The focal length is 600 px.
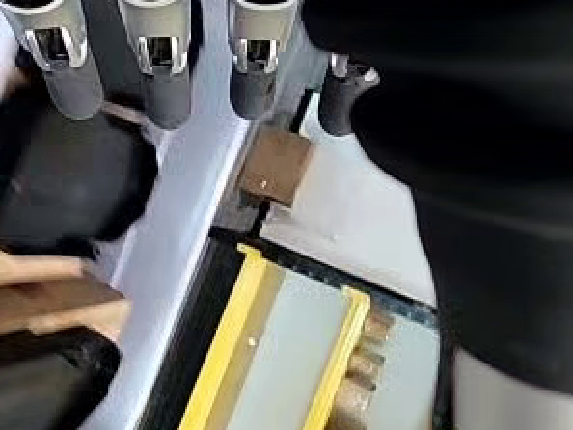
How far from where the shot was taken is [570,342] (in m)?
0.062

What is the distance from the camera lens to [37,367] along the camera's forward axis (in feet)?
1.329

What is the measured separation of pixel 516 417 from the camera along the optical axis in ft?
0.223

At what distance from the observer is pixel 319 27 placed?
7.4 cm

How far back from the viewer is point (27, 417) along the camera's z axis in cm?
41.2

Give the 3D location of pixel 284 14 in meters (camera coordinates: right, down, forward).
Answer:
(-0.001, -0.047, 0.146)

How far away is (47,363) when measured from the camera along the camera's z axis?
16.32 inches

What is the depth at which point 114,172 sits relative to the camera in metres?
0.482

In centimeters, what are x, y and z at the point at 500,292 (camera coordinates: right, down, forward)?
(2.1, 0.8, 6.4)

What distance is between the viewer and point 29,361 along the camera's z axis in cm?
39.8

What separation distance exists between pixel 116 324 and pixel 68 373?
0.378ft

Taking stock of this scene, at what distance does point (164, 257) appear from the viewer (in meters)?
0.654

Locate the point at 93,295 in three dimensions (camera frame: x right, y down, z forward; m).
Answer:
(-0.179, 0.075, 0.538)
